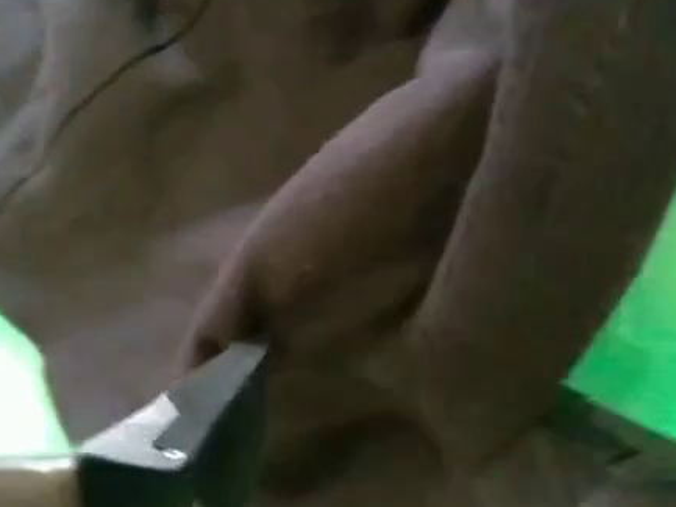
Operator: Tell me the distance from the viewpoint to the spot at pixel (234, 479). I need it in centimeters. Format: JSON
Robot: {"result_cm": 7.4}
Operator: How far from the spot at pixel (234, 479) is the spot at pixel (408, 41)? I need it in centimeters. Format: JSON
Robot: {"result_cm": 10.4}
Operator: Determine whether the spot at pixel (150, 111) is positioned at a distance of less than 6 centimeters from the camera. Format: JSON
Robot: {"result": false}
